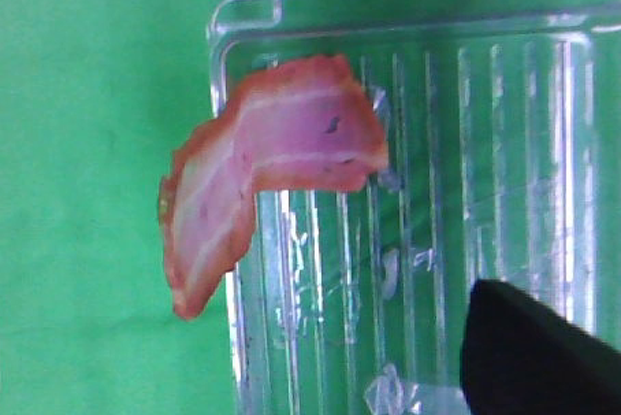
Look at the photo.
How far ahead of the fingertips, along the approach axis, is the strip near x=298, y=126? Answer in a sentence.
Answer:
The forward offset of the strip near x=298, y=126 from the gripper's fingertips along the tool axis is 126 mm.
